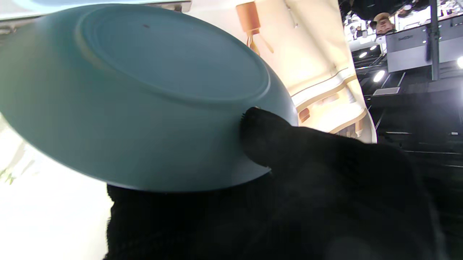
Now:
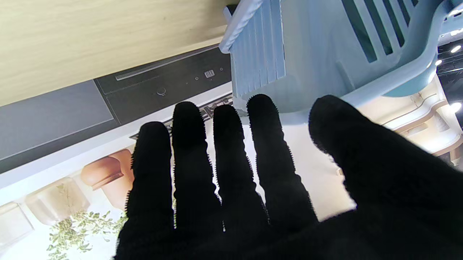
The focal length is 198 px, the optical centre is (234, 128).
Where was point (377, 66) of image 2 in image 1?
out of view
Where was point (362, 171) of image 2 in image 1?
on the gripper
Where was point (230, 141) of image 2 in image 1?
moved
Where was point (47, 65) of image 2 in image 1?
out of view
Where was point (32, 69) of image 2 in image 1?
out of view
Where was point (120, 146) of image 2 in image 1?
out of view
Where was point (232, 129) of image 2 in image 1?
moved
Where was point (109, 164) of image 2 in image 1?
out of view
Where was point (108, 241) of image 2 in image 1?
out of view
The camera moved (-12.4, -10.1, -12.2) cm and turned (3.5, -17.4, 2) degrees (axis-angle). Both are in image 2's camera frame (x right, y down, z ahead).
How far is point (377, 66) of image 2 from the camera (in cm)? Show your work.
Same point in image 1: out of view, so can't triangulate
Depth by eye ~ 16.2 cm
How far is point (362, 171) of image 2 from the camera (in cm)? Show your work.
Same point in image 1: it moves with the camera, so can't triangulate
Depth by eye ~ 6.3 cm
